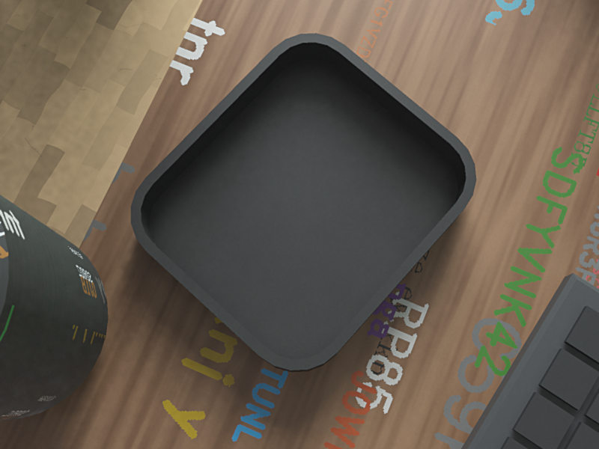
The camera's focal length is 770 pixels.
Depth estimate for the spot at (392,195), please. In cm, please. Roughly 31.2 centimeters.
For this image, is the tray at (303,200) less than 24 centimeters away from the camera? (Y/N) N.
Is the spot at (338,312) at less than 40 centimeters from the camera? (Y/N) Y.
